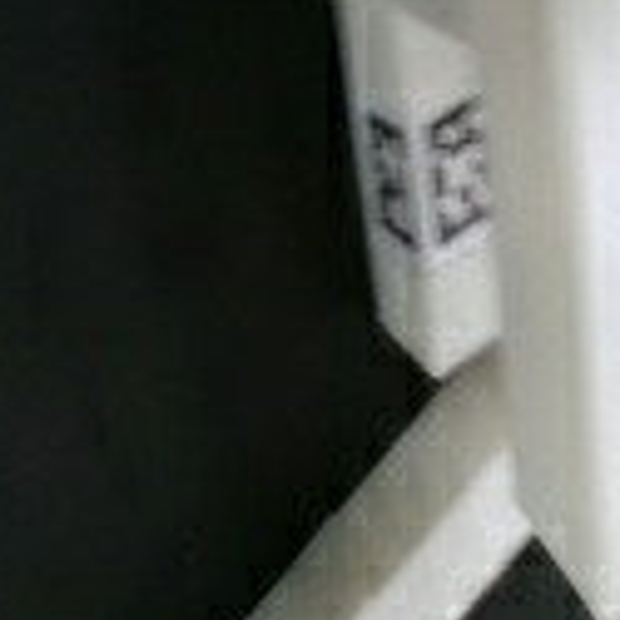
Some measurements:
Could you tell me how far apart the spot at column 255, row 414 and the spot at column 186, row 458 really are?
approximately 22 millimetres
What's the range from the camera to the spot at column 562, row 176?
approximately 137 millimetres
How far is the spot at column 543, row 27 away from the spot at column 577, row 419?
approximately 42 millimetres
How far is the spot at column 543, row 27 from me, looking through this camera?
approximately 133 millimetres
